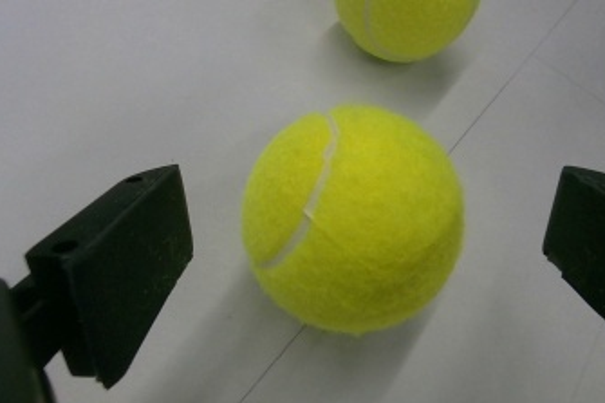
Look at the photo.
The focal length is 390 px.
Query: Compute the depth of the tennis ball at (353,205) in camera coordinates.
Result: 8.8 cm from the camera.
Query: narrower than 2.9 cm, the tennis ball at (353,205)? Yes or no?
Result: No.
